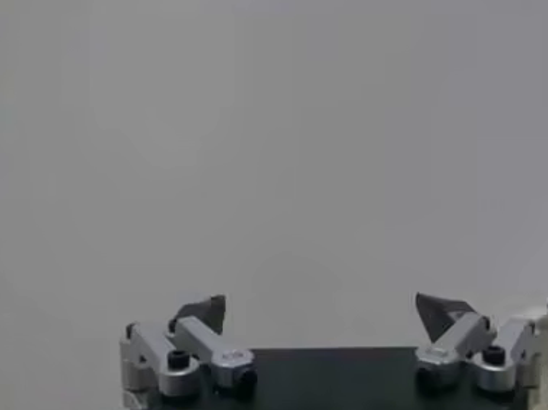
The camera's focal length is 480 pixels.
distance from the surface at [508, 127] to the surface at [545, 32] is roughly one hundred forty-nine millimetres
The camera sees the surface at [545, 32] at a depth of six hundred twenty-six millimetres.
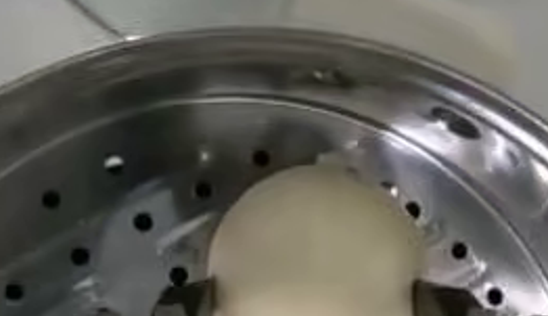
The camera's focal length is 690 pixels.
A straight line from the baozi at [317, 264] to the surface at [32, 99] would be one hundred ten millimetres long.
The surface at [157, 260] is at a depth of two hundred fifty-three millimetres.
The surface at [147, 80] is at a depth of two hundred thirty-eight millimetres.
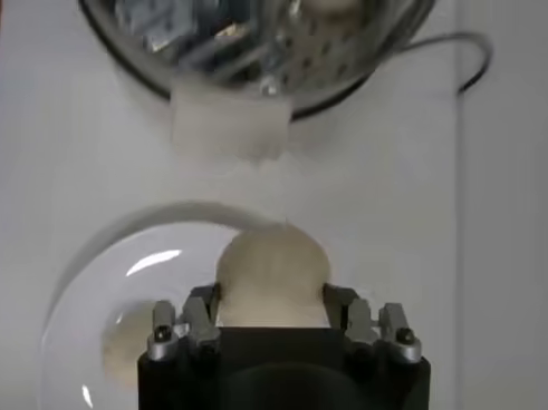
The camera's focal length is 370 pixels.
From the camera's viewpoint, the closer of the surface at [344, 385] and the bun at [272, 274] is the surface at [344, 385].
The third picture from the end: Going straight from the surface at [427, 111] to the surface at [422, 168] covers seventy-six millimetres.
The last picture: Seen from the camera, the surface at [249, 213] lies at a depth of four hundred eighty-four millimetres.
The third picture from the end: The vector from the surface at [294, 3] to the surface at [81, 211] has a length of three hundred ninety millimetres.
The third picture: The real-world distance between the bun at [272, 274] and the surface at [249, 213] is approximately two hundred sixty-one millimetres.
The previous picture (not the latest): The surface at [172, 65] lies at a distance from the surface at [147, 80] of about ten millimetres.
